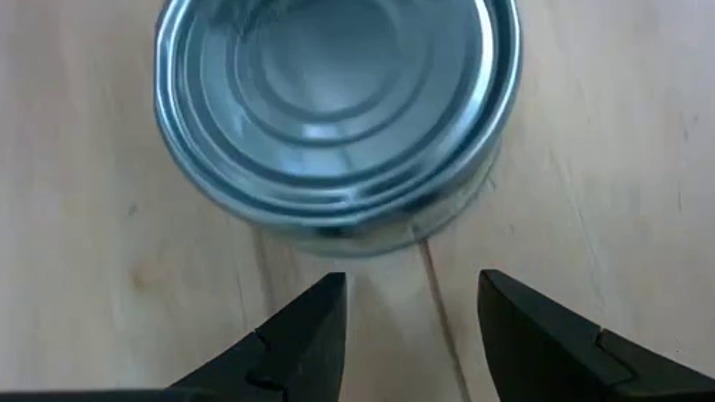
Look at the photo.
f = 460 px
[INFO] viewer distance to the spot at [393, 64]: 10.1 centimetres
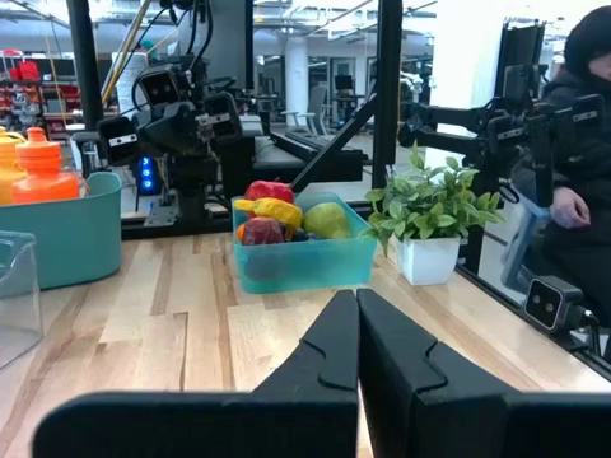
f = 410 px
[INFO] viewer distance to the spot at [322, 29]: 419.8 centimetres
